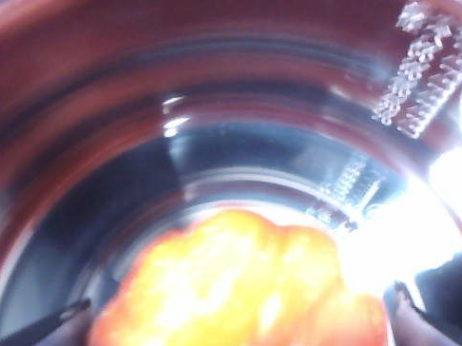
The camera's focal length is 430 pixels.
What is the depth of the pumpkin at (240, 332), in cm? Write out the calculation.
True size ≈ 7.9 cm
Endpoints: (91, 332), (386, 332)
Size in pixels = 386 − 91 = 295 px
Depth = focal length × true size ÷ size in pixels = 430 × 7.9 ÷ 295 = 11.5 cm
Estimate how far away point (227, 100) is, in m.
0.159
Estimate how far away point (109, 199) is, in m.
0.168
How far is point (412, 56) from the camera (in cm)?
12.5
